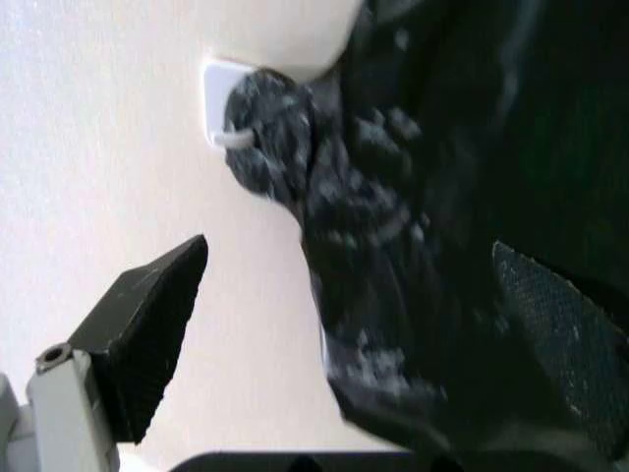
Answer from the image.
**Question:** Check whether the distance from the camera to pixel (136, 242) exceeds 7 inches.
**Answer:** Yes

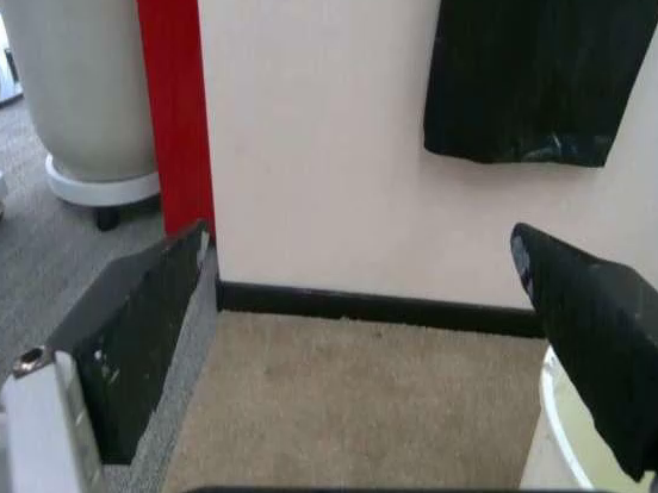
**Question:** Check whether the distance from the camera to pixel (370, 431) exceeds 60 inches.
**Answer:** No

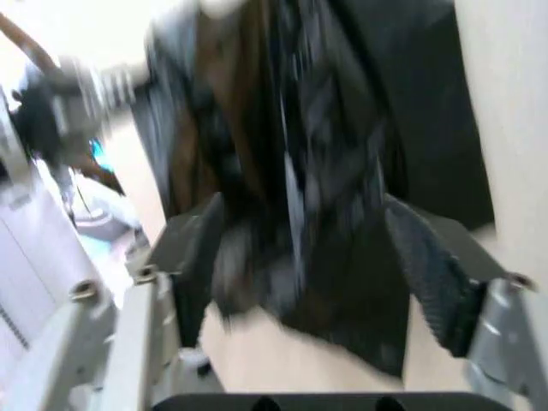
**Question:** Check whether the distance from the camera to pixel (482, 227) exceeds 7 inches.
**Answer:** Yes

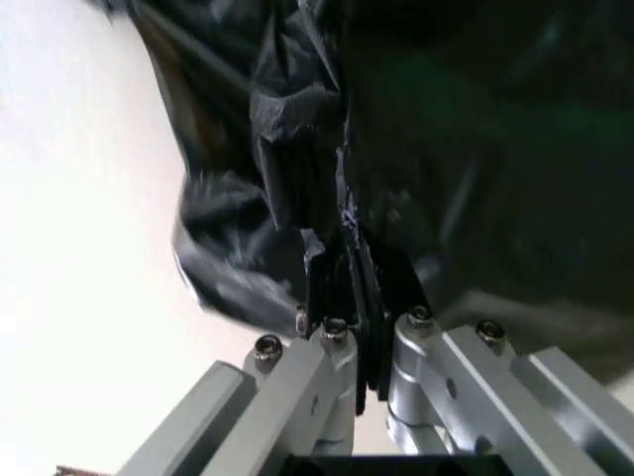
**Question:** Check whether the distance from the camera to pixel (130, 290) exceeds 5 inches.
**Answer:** Yes

